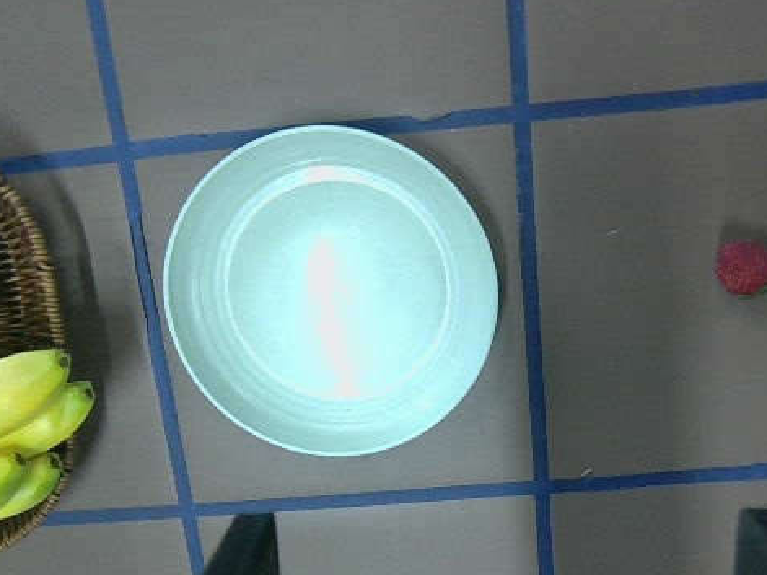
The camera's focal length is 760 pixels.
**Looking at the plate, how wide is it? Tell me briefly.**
Close to 0.197m.

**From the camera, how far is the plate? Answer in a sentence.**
I'd estimate 0.463m.

